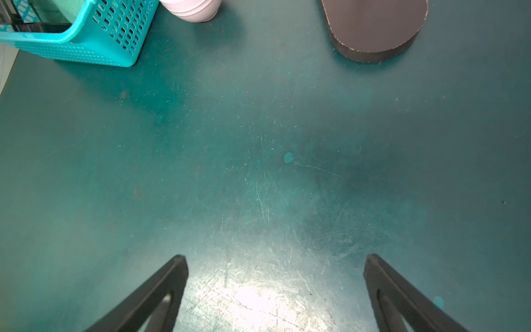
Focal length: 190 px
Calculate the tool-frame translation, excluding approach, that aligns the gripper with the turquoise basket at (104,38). The gripper should go 26.6 cm to the left and 12.2 cm up.
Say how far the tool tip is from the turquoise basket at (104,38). Something like 40.9 cm.
